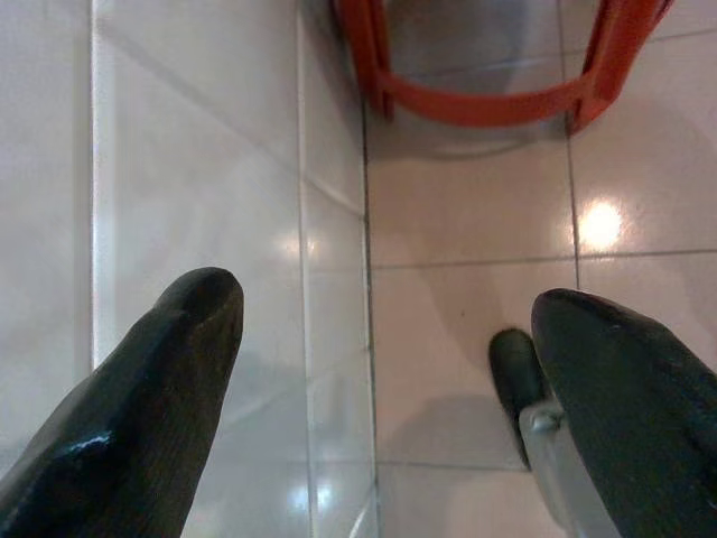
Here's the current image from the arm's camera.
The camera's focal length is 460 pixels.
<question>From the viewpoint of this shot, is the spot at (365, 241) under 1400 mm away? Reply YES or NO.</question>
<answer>YES</answer>
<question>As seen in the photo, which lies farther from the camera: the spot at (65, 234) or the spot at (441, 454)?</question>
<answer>spot at (441, 454)</answer>
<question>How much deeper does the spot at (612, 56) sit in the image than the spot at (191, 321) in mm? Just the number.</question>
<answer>412</answer>
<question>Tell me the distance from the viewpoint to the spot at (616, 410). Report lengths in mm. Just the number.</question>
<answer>74</answer>
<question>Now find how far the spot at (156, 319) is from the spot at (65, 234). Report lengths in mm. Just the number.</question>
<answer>119</answer>
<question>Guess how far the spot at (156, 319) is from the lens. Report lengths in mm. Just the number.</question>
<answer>75</answer>
